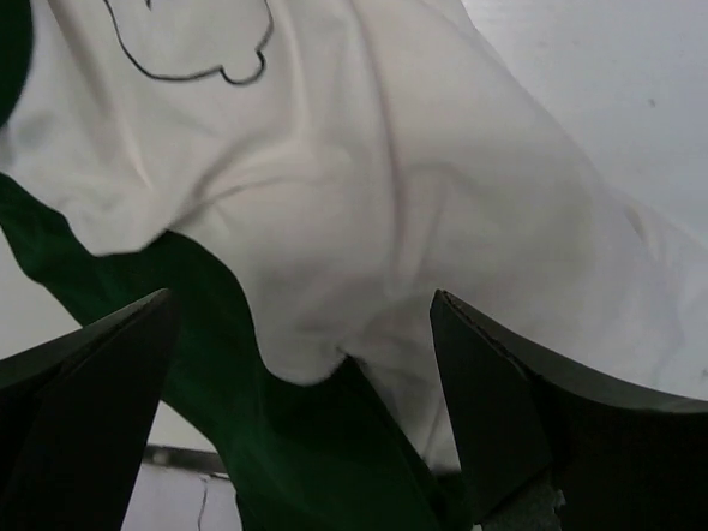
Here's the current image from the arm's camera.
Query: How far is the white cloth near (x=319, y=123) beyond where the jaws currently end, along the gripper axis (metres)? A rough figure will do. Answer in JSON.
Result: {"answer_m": 0.08}
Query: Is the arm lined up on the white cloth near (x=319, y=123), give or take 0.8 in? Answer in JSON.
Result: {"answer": true}
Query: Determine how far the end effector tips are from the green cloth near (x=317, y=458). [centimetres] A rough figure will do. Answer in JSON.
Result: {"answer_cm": 10}
